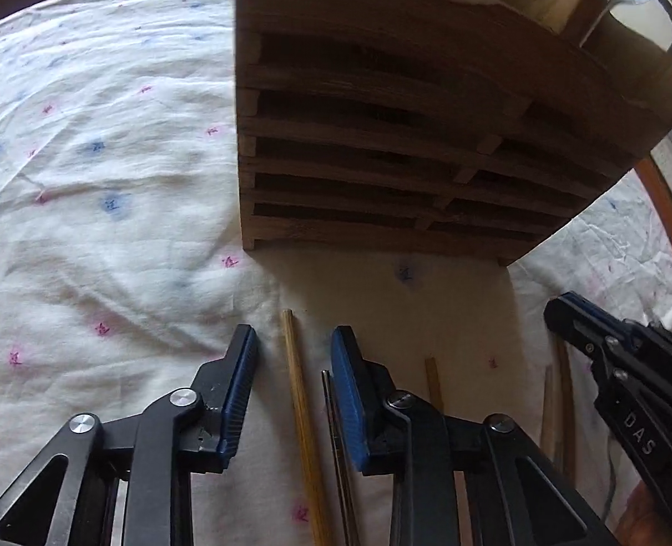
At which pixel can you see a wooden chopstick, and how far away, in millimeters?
(302, 418), 116 millimeters

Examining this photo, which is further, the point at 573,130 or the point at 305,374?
the point at 305,374

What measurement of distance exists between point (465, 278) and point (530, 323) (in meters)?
0.048

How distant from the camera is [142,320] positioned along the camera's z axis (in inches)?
4.50

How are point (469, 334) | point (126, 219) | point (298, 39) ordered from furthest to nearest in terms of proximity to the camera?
point (469, 334), point (126, 219), point (298, 39)

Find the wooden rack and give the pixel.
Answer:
(391,135)

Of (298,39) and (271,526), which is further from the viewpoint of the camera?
(271,526)

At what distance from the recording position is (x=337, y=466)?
11.3 cm

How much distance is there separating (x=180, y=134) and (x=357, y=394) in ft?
0.487

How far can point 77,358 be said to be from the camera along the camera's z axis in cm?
10.1

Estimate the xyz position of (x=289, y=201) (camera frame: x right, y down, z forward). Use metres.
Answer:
(-0.015, -0.023, 0.110)

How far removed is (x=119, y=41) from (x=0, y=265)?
0.612 feet

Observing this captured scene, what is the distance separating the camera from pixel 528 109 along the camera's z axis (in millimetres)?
74

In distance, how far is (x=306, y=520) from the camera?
0.335 feet

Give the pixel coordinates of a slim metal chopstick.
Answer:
(336,440)

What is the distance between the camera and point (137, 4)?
0.651ft

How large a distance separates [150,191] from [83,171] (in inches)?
1.65

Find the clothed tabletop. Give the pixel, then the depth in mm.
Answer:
(58, 163), 127 mm

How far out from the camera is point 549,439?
0.451 ft

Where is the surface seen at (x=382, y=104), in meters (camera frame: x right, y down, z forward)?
(0.012, -0.040, 0.075)

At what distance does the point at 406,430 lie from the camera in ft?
0.239
